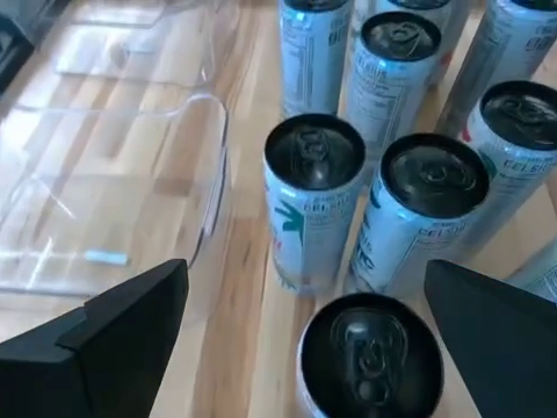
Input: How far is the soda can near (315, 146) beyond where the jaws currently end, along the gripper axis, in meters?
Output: 0.107 m.
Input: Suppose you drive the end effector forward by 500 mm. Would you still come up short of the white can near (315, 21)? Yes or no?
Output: No.
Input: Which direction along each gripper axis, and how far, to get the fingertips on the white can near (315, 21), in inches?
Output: 0.7 in to the right, 3.7 in up and 8.3 in forward.
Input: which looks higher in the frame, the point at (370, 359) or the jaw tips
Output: The jaw tips.
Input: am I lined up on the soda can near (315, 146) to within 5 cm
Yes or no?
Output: Yes.
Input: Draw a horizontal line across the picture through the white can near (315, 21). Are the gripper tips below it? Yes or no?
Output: Yes.
